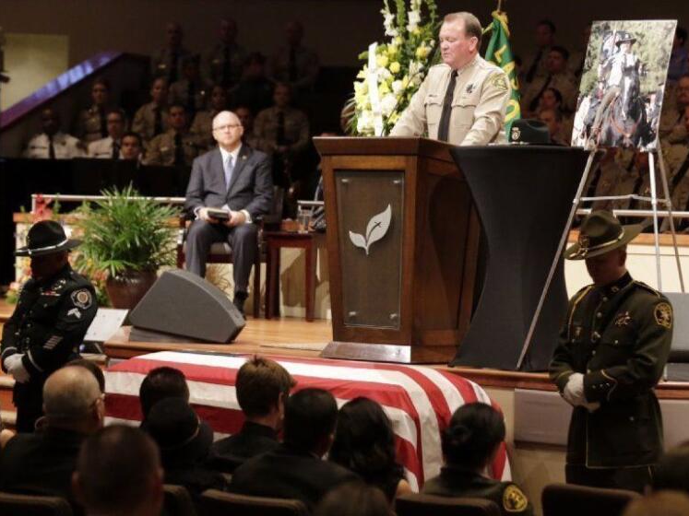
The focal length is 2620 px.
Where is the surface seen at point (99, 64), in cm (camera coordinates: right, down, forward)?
(-242, -191, 2585)

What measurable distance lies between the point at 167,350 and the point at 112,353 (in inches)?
13.8

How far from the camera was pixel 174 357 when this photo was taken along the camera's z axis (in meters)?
10.2

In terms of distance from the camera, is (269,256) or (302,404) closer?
(302,404)

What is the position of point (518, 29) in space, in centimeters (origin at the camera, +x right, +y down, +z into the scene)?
(164, -215, 2460)

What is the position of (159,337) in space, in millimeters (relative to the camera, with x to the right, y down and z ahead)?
(-795, 342, 11254)

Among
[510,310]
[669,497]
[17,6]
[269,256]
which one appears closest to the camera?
[669,497]

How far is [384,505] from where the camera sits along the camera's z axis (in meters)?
4.74

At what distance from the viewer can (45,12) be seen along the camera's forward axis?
2744 centimetres

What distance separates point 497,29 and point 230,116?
9.08ft

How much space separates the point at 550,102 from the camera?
20056mm

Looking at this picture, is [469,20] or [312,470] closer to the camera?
[312,470]

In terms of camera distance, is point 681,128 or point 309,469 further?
point 681,128

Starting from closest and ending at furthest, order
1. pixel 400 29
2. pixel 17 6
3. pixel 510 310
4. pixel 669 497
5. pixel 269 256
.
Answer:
pixel 669 497 < pixel 510 310 < pixel 400 29 < pixel 269 256 < pixel 17 6

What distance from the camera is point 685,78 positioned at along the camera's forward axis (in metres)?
18.7

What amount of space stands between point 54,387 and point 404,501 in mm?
1248

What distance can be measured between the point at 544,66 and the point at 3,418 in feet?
30.4

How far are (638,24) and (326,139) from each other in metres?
1.47

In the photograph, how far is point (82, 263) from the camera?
15.5 m

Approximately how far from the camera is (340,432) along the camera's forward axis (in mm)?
6762

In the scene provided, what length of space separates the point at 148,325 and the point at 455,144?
1.61 metres

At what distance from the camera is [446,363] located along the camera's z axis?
10084 mm

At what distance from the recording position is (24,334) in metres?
10.7
